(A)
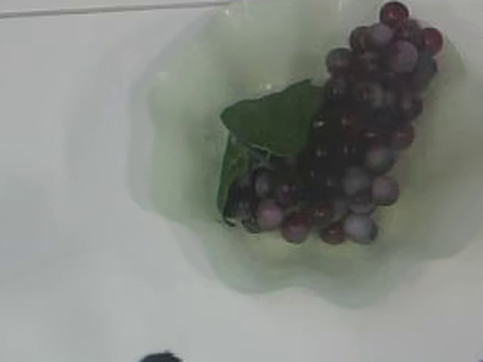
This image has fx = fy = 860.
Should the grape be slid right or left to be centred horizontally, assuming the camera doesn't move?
Left.
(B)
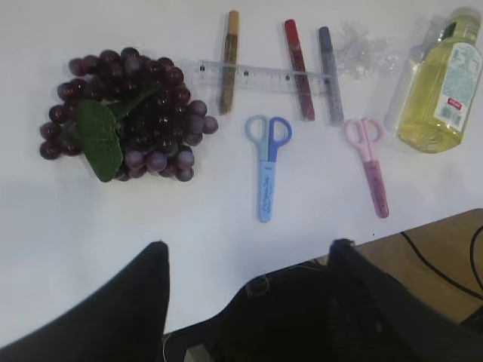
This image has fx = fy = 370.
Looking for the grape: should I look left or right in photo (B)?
Left.
